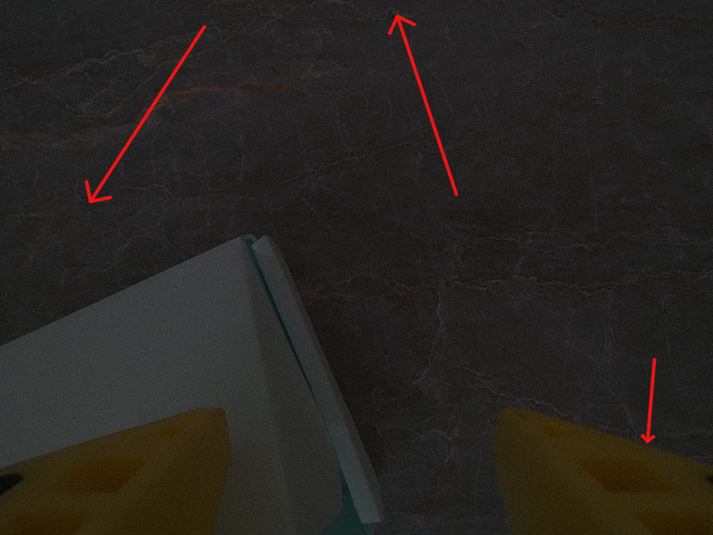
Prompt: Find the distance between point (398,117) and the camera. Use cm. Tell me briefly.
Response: 19.6 centimetres or so.

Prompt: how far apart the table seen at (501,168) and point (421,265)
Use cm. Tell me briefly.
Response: They're about 5.6 centimetres apart.

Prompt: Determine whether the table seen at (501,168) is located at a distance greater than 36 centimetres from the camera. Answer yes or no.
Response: No

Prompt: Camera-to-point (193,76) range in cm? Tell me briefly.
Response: Maybe 20.5 centimetres.

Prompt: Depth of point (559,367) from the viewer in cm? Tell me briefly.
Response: I'd say 17.8 centimetres.

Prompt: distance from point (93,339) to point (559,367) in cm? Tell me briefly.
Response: Just about 17.3 centimetres.

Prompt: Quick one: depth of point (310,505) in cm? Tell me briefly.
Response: Point (310,505) sits about 10.9 centimetres away.

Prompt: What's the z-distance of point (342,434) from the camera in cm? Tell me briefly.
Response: 13.5 centimetres from the camera.

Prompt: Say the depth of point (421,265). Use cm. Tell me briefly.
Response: 18.7 centimetres.

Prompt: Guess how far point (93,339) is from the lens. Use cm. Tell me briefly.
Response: Roughly 13.9 centimetres from the viewpoint.

